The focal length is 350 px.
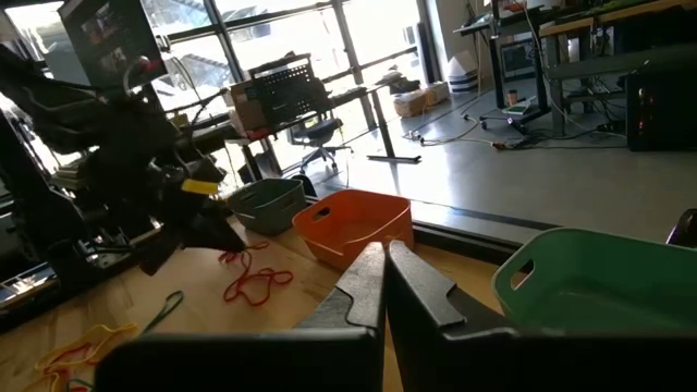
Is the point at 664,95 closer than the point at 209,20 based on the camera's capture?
Yes

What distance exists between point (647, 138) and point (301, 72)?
2.300 metres

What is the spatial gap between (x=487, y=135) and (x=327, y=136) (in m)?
1.559

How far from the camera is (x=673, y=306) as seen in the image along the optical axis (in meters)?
0.242

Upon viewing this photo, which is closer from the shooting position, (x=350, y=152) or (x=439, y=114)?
(x=350, y=152)

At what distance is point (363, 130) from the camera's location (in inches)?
174.60

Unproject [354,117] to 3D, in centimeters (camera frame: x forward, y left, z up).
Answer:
(433.3, 1.2, 98.1)

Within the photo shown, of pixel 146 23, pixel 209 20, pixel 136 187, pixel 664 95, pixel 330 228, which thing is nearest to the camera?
pixel 136 187

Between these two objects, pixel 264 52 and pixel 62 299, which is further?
pixel 264 52

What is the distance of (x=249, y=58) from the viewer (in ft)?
12.265

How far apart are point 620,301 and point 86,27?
1502 mm

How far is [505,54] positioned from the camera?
3709mm

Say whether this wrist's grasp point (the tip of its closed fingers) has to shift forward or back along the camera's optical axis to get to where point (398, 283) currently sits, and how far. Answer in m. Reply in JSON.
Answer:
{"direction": "back", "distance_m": 0.028}

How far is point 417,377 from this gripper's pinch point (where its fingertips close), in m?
0.043

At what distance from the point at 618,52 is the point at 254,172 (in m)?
2.827

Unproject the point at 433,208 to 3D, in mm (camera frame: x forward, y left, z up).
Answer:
(2394, -533, -79)

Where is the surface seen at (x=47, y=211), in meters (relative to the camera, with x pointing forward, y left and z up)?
(0.564, 0.500, -0.024)

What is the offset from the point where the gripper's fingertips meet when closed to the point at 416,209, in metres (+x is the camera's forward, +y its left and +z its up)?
(2.347, -0.414, -0.070)

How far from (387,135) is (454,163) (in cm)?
83.1

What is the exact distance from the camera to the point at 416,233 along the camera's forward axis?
1.426 ft

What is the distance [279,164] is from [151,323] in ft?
11.294

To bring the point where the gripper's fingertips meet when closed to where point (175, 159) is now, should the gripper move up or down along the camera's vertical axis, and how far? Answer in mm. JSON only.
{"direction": "up", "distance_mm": 64}

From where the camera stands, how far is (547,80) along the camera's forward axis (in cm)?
286.1

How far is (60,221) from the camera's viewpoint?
0.579 metres

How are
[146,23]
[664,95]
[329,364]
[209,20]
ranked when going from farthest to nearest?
[209,20]
[664,95]
[146,23]
[329,364]

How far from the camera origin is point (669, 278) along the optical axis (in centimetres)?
24.1

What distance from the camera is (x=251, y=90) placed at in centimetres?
227.7
